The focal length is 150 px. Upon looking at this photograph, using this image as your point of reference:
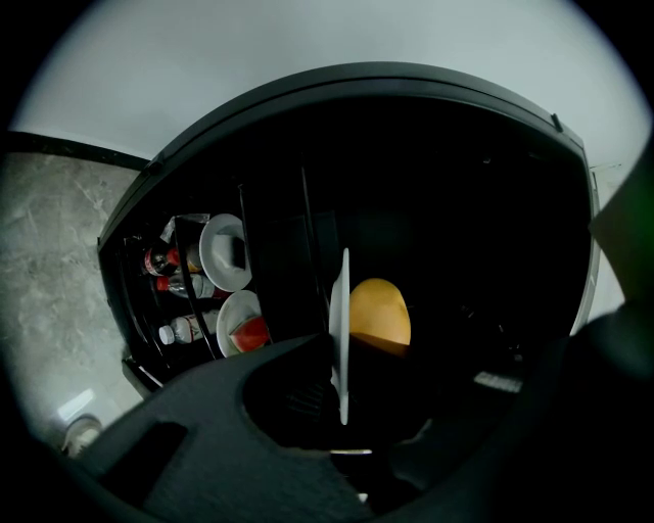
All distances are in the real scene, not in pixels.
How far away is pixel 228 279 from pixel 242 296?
0.045 m

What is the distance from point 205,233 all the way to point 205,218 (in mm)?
26

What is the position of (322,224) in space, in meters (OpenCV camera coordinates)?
(-0.017, -0.083, 0.346)

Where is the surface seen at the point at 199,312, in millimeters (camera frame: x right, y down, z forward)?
(-205, 82, 193)

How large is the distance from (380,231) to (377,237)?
0.052ft

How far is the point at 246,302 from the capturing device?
283mm

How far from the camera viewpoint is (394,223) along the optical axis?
0.336 metres

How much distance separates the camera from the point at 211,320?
0.319m

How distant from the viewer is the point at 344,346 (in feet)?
0.277

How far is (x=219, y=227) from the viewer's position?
0.243 metres

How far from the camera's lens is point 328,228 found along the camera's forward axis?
1.138ft

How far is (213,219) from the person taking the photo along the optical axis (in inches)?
8.89

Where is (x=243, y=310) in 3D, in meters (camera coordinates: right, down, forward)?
(-0.173, 0.101, 0.278)

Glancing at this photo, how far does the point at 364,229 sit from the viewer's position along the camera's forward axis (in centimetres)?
34.3

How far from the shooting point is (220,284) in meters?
0.233
